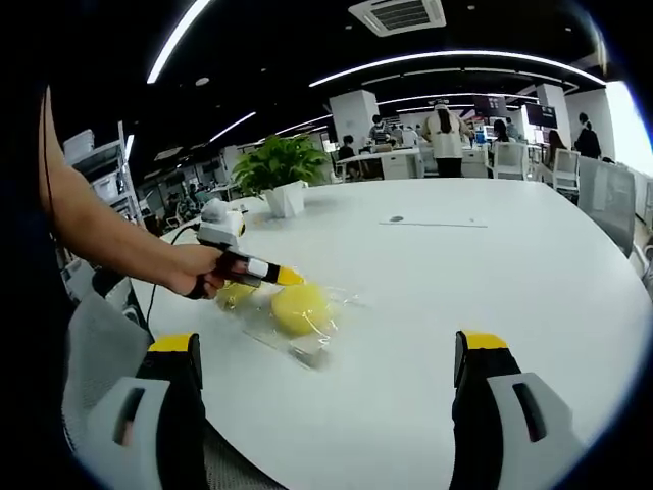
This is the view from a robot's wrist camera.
Input: how much behind the white table seen at x=490, y=286 is the potted plant seen at x=279, y=168
Measure in centimeters.
Output: about 45.9 cm
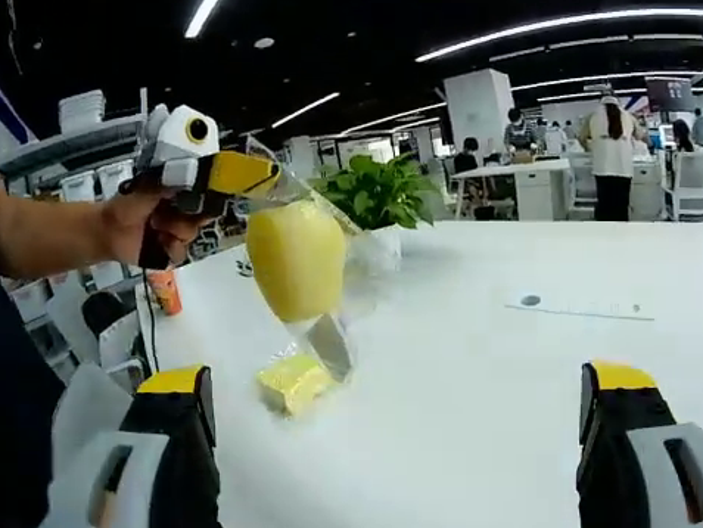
Input: how much behind the white table seen at x=543, y=401 is the plant seen at x=378, y=202
Measure in centimeters.
Output: about 47.8 cm
